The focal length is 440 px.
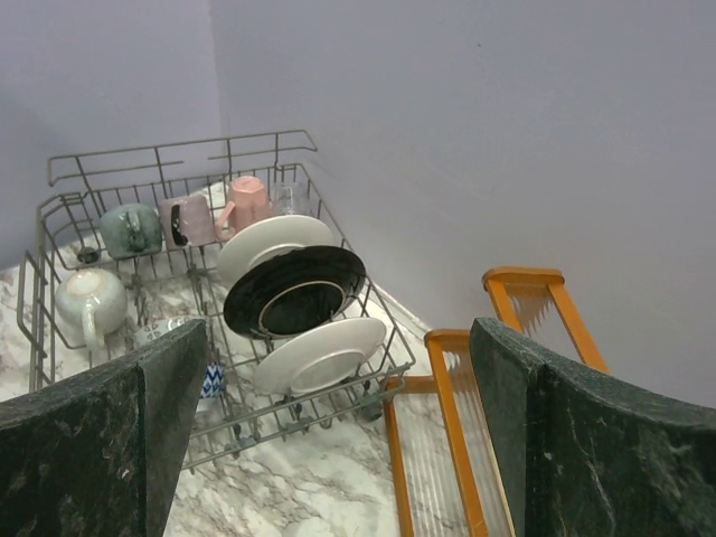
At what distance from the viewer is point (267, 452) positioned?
2.136 ft

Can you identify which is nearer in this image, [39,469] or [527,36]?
[39,469]

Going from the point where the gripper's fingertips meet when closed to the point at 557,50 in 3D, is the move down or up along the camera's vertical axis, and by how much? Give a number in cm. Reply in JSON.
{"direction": "up", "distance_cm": 27.1}

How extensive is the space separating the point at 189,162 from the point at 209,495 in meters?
0.729

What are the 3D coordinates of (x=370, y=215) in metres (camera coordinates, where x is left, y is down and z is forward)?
(-0.020, -0.104, 0.832)

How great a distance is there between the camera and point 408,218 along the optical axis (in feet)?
2.536

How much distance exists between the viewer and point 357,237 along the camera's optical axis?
0.890 metres

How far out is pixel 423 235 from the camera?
769 millimetres

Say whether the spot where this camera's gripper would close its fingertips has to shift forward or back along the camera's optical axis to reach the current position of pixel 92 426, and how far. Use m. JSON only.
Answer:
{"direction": "back", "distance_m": 0.068}

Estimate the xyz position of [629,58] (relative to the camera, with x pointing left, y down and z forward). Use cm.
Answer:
(-28.5, -22.4, 46.0)

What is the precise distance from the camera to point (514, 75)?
54.5 cm

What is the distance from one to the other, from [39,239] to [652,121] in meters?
0.857

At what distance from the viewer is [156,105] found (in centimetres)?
88.3

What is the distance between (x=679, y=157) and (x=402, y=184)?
0.390m

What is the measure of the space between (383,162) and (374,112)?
0.084 metres

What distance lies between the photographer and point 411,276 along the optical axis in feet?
2.742

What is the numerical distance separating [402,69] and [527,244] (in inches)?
12.43

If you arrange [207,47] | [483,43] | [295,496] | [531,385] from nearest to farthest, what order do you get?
[531,385], [483,43], [295,496], [207,47]

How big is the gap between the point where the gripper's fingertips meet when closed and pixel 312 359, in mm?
422

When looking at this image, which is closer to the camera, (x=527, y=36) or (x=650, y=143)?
(x=650, y=143)

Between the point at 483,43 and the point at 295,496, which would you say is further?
the point at 295,496

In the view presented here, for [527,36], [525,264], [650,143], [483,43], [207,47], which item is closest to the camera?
[650,143]

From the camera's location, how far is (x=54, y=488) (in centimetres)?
7.1

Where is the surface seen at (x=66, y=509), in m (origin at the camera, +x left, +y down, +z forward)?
(0.050, 0.041, 0.074)

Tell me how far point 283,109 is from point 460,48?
400 millimetres

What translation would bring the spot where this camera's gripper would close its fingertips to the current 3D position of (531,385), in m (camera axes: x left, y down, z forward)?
(-0.045, 0.008, -0.051)

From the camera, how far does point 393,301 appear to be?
89.6cm
